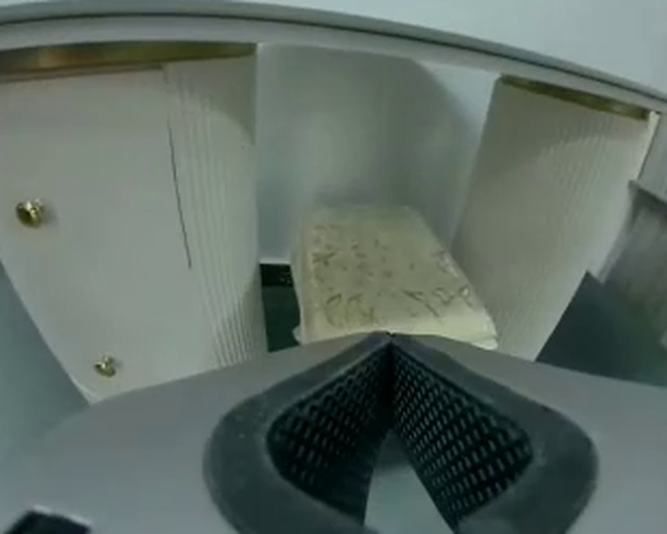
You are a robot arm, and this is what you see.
Along the camera's viewing axis, the spot at pixel column 181, row 181 is 313 mm out.
The camera's distance to the spot at pixel column 219, row 159 comes out to 345 mm.
Between the spot at pixel column 198, row 48 and the spot at pixel column 470, row 146, the one that comes first in depth is the spot at pixel column 198, row 48.
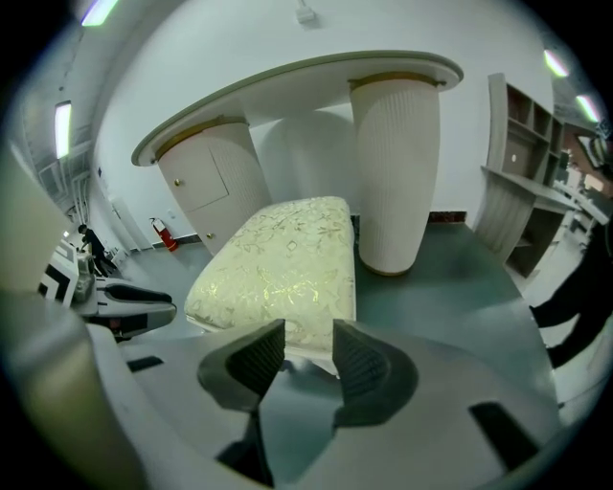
Along the camera's viewing axis, the spot at pixel column 421, row 261 is 593 mm out.
The camera's distance to the spot at pixel column 259, row 144 comes out to 713 mm.
Between the spot at pixel column 427, row 207 and the spot at pixel column 341, row 192, the one that comes first in depth is the spot at pixel column 427, row 207.
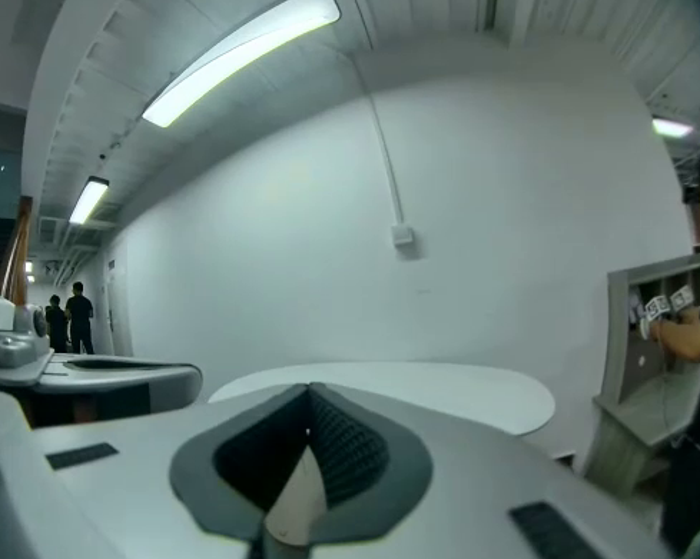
Along the camera's viewing axis, the spot at pixel column 252, row 269 is 1189 mm out.
The camera's distance to the spot at pixel column 113, row 205 comes out to 1730 mm.
Between the spot at pixel column 186, row 193 and the spot at pixel column 285, row 127, the one that comes first in depth is the spot at pixel column 285, row 127.
